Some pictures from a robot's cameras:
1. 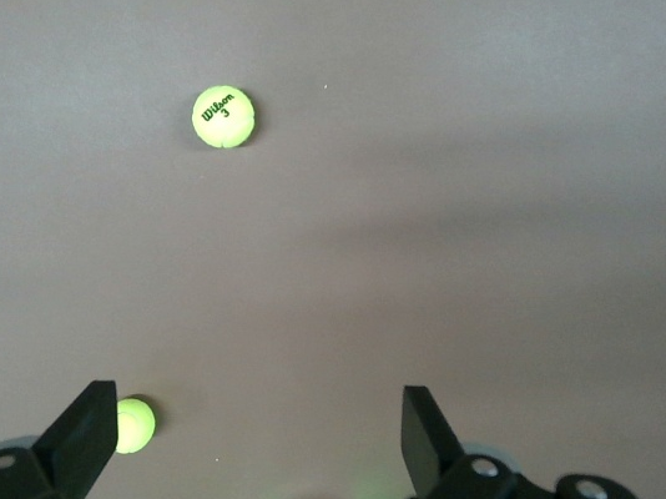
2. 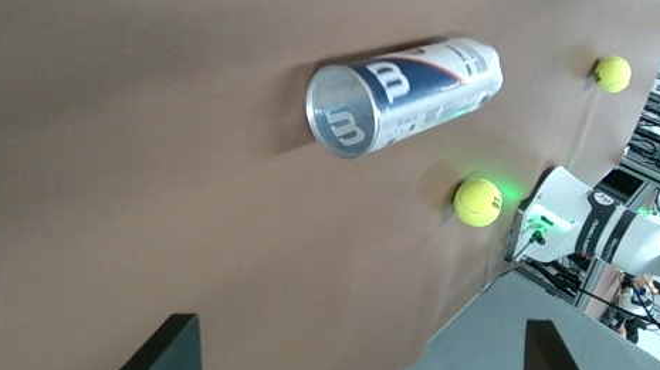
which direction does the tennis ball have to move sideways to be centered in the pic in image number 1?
right
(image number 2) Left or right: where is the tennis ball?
right
